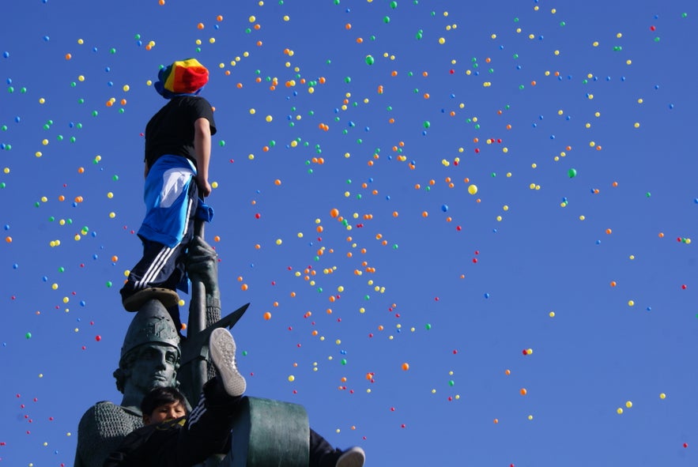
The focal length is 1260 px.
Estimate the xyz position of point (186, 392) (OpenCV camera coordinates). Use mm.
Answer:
(-1281, 1250, 9891)

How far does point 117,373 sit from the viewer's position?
32.0 ft

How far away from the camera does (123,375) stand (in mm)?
9672

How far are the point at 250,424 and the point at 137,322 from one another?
149 inches

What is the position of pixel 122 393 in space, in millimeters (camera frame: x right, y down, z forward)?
(-1729, 1221, 9617)

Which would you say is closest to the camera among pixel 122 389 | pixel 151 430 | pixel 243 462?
pixel 243 462

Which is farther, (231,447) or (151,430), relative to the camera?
(151,430)

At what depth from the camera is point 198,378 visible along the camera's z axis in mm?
9734

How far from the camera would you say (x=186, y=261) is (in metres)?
10.3

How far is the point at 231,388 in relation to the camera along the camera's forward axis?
624 cm

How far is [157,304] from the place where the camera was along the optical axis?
32.1ft

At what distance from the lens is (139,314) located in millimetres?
9719

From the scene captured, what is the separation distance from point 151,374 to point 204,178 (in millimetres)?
1820

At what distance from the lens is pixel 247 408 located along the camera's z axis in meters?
6.14

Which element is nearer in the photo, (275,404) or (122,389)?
(275,404)

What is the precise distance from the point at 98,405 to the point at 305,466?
3.14 meters

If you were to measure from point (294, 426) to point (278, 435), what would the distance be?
10cm

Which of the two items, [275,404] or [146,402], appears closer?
[275,404]

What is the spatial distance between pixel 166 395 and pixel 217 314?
2.16m

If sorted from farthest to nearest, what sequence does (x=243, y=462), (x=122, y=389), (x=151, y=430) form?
(x=122, y=389)
(x=151, y=430)
(x=243, y=462)

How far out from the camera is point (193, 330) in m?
10.1

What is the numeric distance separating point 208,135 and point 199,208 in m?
0.62

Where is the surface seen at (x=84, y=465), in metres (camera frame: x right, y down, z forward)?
(-1.86, 1.63, 8.84)
